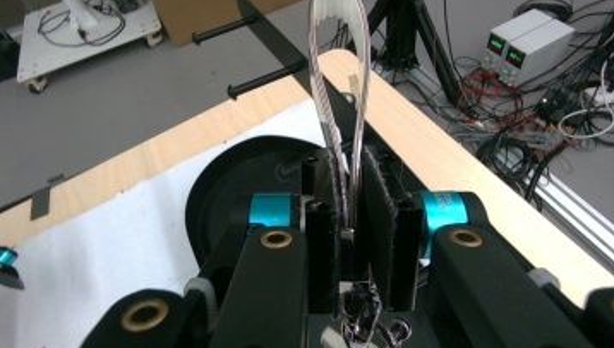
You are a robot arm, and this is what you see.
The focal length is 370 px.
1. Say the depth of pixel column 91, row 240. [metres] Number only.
0.39
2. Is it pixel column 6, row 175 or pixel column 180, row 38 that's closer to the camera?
pixel column 6, row 175
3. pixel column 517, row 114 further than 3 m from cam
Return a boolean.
False
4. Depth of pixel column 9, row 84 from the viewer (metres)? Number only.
1.79
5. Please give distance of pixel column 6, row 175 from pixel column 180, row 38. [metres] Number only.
0.90
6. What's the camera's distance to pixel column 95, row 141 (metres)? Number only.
1.45
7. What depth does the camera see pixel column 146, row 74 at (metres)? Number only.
1.66
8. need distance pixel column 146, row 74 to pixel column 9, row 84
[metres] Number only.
0.74
